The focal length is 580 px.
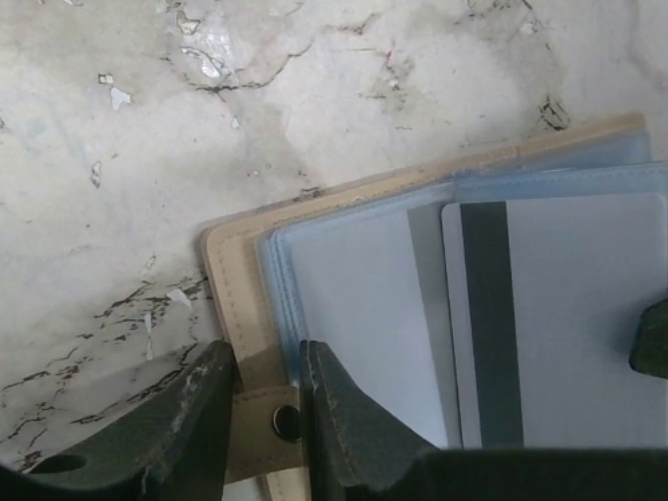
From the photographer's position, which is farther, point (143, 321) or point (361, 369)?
point (361, 369)

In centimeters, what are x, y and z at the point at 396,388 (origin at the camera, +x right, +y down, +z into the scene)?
(1.8, 4.0, 16.6)

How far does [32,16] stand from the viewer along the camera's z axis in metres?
0.12

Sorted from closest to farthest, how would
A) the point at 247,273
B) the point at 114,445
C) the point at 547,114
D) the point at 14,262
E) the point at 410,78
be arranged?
1. the point at 114,445
2. the point at 14,262
3. the point at 247,273
4. the point at 410,78
5. the point at 547,114

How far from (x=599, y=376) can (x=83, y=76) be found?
0.14 metres

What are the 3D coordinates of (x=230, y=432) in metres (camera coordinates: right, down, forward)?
(-0.026, 0.046, 0.143)

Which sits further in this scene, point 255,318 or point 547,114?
point 547,114

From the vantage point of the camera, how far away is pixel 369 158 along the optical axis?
0.538ft

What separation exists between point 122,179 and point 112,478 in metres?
0.09

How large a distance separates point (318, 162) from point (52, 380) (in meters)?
0.09

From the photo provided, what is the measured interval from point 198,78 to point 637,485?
130 millimetres

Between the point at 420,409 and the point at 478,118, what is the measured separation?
8.9cm

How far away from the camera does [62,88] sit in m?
0.13

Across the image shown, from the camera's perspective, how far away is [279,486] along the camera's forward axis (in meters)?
0.16

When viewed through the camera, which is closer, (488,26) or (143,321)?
(143,321)

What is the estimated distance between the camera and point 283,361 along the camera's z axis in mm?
152

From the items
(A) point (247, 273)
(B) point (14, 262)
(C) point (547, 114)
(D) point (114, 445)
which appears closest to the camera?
(D) point (114, 445)

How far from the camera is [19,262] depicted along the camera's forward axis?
0.12 meters

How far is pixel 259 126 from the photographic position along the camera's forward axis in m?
0.15

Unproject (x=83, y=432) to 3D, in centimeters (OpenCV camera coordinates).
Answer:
(-6.1, 4.4, 13.5)

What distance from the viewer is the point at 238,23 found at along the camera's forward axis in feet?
0.47

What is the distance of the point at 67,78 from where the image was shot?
126 millimetres

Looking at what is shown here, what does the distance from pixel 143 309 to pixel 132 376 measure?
17mm
